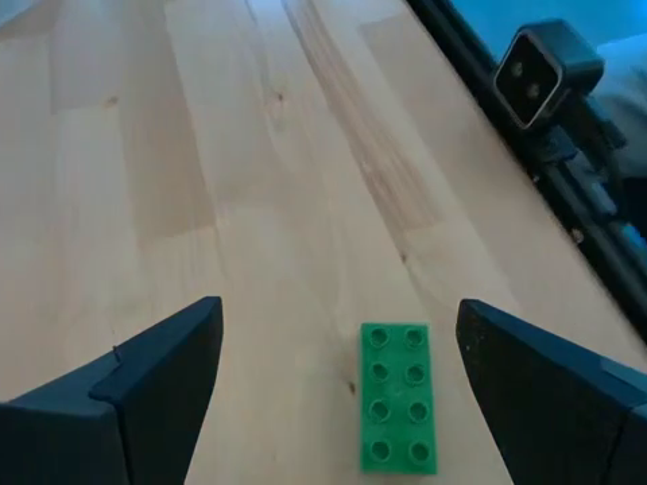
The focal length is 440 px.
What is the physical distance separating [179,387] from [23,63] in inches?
14.60

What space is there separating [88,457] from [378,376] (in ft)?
0.546

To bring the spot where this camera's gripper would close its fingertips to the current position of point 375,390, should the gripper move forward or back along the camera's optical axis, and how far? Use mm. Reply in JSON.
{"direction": "forward", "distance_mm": 92}

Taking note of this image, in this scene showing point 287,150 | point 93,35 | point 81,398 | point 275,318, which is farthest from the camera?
point 93,35

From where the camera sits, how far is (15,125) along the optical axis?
0.304m

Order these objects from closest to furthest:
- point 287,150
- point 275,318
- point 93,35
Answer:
point 275,318 < point 287,150 < point 93,35

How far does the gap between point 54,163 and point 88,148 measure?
2.5 centimetres

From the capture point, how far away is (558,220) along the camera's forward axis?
0.915 feet

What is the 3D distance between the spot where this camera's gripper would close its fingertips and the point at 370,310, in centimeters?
14.4

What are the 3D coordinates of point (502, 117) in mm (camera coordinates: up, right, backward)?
(87, 124, -311)

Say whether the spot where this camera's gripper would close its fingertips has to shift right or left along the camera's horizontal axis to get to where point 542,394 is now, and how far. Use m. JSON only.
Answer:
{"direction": "right", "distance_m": 0.033}

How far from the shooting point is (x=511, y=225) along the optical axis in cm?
27.9

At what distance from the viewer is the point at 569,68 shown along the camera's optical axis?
0.249 m

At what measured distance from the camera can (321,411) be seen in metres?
0.228

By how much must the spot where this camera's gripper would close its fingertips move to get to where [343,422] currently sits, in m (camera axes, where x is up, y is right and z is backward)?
(-0.073, 0.006, -0.116)

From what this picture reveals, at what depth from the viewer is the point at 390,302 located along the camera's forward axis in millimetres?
253

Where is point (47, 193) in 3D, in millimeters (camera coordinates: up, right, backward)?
(33, -184, -280)

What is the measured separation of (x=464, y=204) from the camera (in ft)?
0.940

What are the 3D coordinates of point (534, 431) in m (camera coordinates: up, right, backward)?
(-0.034, 0.037, -0.078)

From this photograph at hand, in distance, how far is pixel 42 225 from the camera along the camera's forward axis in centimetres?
27.0

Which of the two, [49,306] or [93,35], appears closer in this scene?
[49,306]

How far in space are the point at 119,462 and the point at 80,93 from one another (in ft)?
1.101

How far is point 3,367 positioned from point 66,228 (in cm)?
8.9

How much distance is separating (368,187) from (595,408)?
233 mm

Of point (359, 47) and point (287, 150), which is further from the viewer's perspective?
point (359, 47)

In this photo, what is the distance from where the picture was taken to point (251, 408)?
0.228m

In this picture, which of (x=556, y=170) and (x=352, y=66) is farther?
(x=352, y=66)
